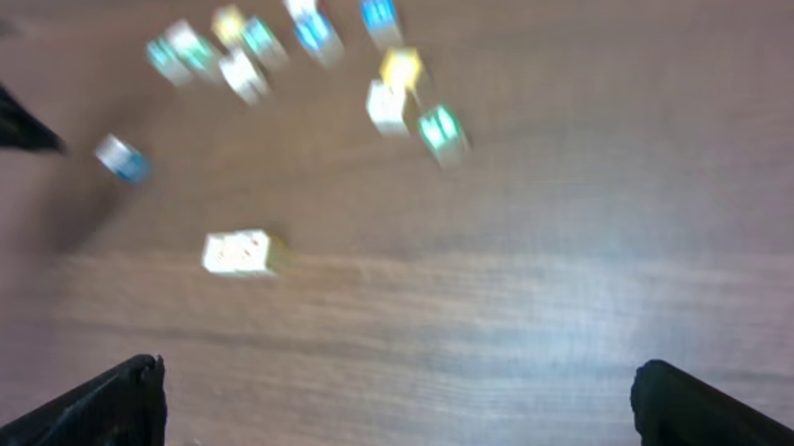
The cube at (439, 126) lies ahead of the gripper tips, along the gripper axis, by 30.4 cm.
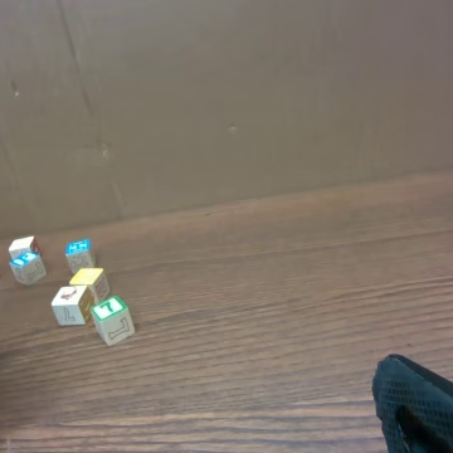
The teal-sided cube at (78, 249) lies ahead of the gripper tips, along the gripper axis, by 38.3 cm.
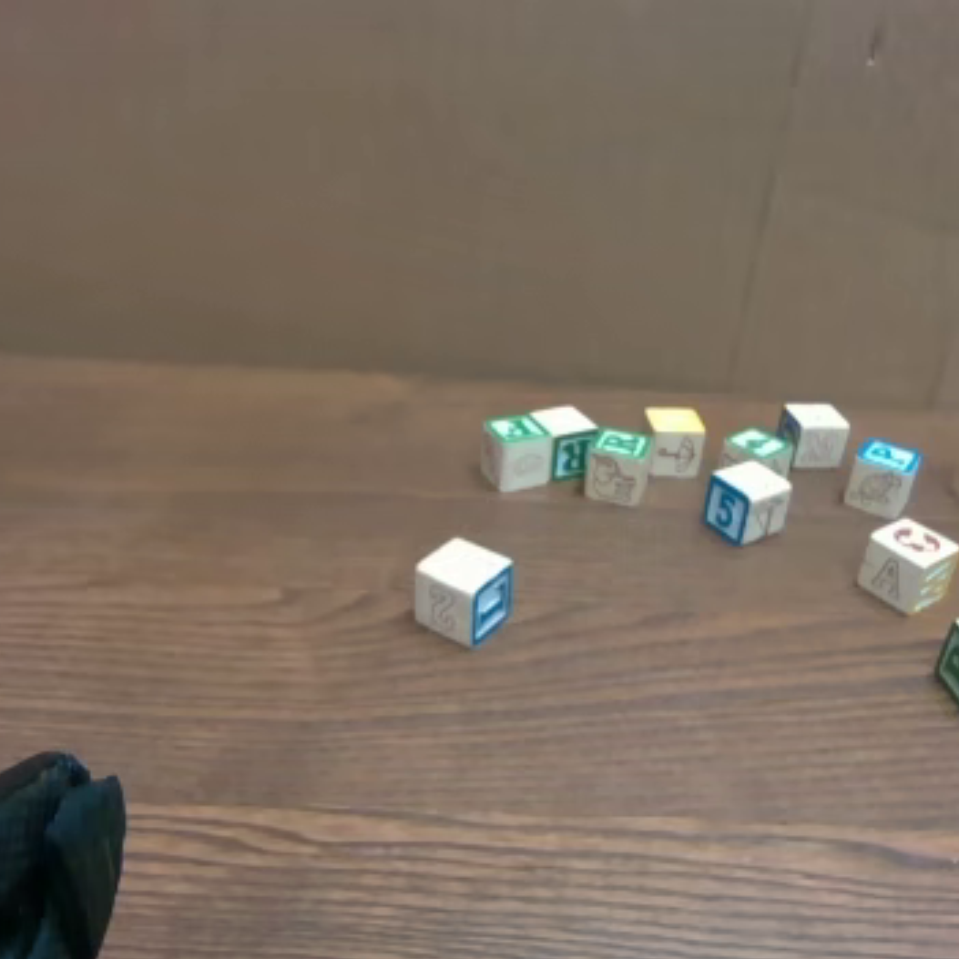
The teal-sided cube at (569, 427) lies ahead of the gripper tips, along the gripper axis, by 38.4 cm.
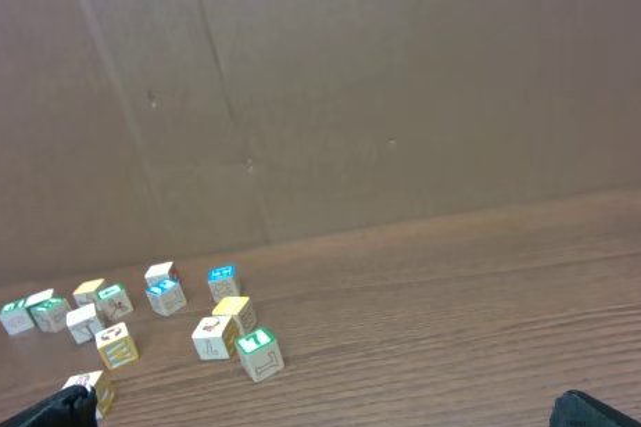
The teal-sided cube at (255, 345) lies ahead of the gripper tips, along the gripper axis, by 24.1 cm.
